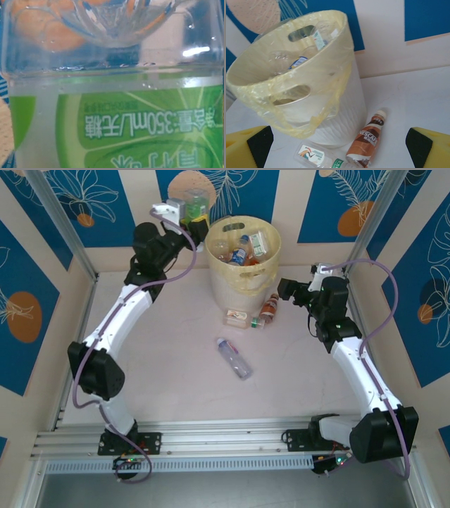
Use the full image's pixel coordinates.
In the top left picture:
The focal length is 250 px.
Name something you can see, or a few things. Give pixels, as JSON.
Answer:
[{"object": "clear green-label bottle", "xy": [116, 143]}]

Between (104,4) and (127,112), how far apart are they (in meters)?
0.026

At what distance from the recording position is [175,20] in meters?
0.059

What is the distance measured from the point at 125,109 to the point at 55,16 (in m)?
0.028

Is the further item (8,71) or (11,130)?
(11,130)

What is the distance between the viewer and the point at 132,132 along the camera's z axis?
0.054m

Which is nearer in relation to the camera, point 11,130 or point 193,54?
point 193,54

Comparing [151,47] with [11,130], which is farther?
[11,130]

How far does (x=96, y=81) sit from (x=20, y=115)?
0.019 m

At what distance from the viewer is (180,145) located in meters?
0.055

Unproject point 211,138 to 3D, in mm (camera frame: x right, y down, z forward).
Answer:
(23, 13, 58)

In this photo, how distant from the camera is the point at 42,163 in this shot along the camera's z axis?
5.5 cm

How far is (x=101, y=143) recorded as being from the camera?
5.4cm

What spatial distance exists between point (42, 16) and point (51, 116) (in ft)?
0.080

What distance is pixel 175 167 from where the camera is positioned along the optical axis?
5.4 centimetres

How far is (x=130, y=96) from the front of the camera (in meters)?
0.055

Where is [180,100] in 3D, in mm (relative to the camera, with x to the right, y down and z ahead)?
(15, 4, 55)

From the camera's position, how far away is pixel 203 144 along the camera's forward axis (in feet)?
0.186
